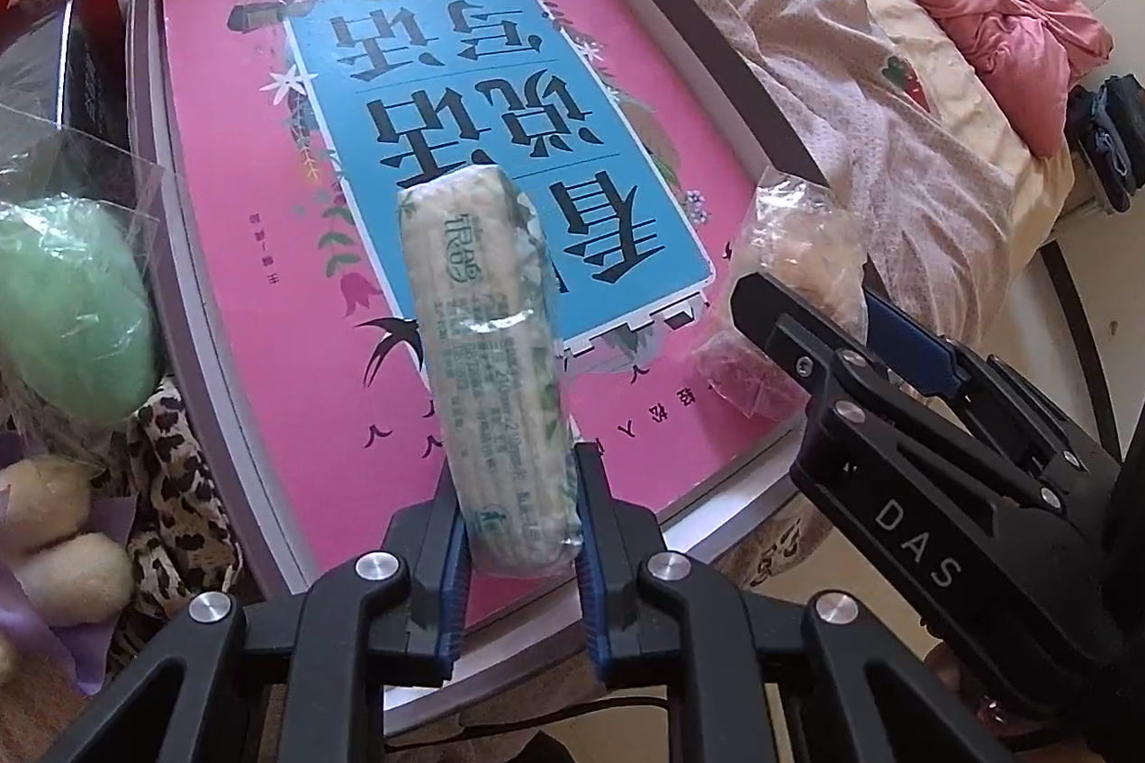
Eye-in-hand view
Which would be the incorrect pick if the instruction was 'take the one on the right in this view', the tissue pack or the pink book? the pink book
If the left and right halves of the photo were swapped, would the pink book end up in the right half? yes
Scanning the photo bottom row first and moving up, which gets encountered earlier, the tissue pack or the pink book? the tissue pack
